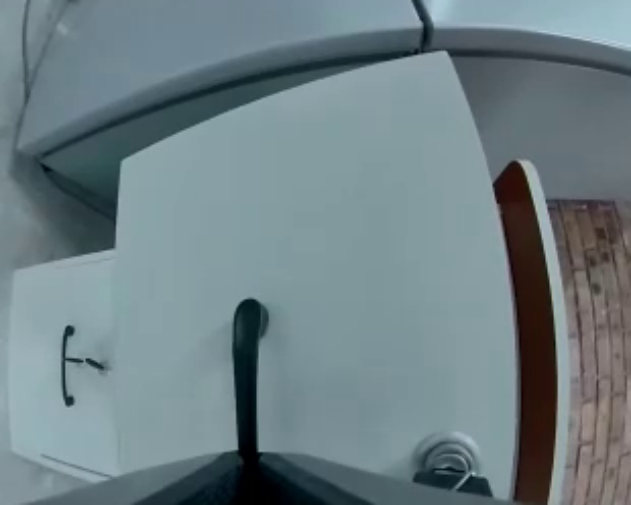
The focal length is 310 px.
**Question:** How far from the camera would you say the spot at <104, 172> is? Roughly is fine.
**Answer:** Approx. 0.58 m.

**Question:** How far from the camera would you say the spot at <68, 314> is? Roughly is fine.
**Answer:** Approx. 0.37 m.

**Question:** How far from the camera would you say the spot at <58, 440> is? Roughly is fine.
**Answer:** Approx. 0.31 m.

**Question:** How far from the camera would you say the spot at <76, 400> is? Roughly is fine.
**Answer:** Approx. 0.33 m.

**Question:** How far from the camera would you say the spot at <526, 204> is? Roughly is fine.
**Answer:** Approx. 0.28 m.

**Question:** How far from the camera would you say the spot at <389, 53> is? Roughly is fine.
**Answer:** Approx. 0.39 m.

